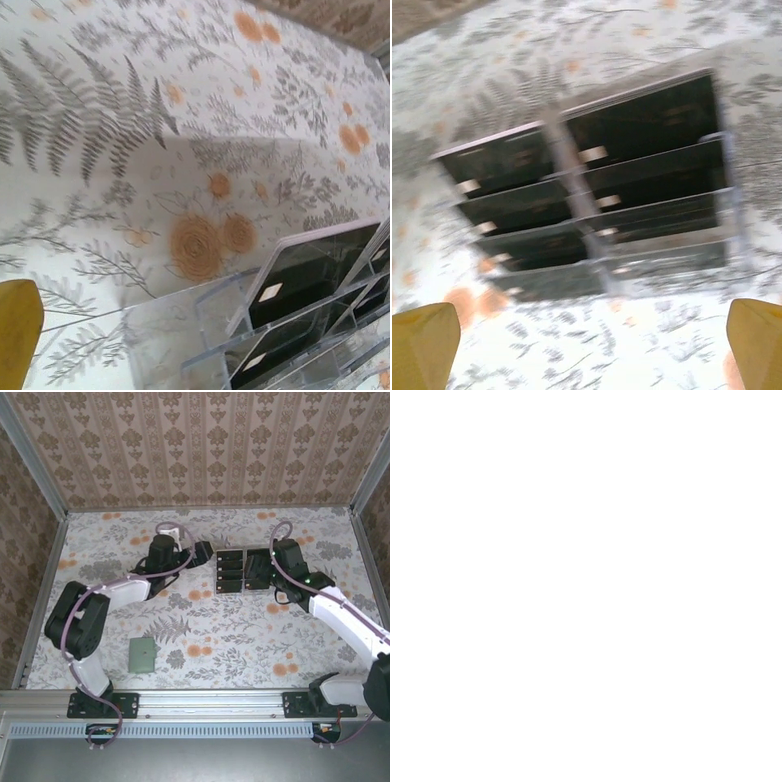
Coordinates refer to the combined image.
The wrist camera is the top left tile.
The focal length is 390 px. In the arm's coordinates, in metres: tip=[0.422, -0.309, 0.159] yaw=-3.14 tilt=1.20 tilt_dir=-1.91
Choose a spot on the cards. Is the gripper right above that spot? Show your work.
Cards: pixel (308, 270)
Spot straight below the gripper: (42, 358)
Gap right in the picture ≈ 0.078 m
Gap up in the picture ≈ 0.033 m
Picture right, in the arm's axes = (cos(yaw), sin(yaw)) = (cos(-3.14), sin(-3.14)) = (-1.000, -0.002)
Picture up, in the arm's axes = (-sin(yaw), cos(yaw)) = (0.002, -1.000)
Move = gap right · picture right + gap up · picture up = 0.078 · (-1.000, -0.002) + 0.033 · (0.002, -1.000) = (-0.078, -0.033) m
New position = tip + move = (0.422, -0.309) + (-0.078, -0.033) = (0.344, -0.342) m
Length of the move = √((-0.078)² + (-0.033)²) = 0.085 m
Lined up (within 0.02 m)? 0.085 ≥ 0.02, so no
